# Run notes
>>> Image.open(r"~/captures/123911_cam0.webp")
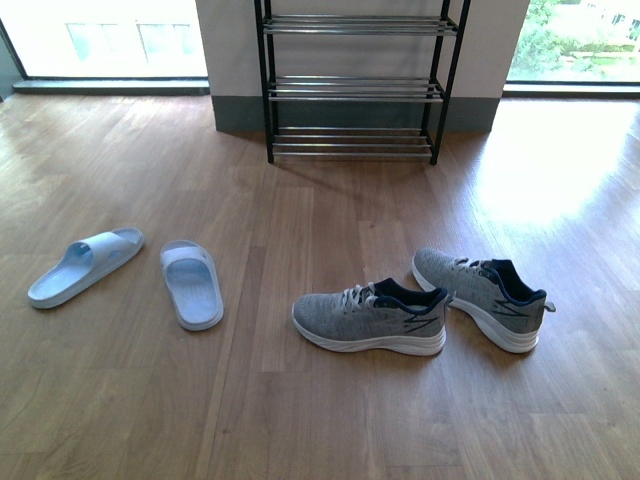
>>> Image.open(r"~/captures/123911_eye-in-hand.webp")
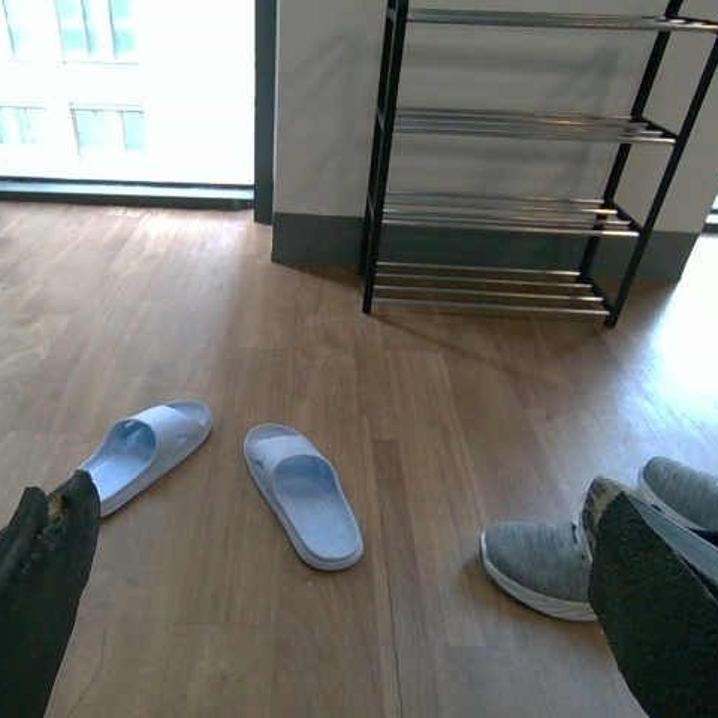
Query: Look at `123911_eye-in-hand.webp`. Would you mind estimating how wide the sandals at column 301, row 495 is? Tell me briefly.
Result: Something like 91 mm.
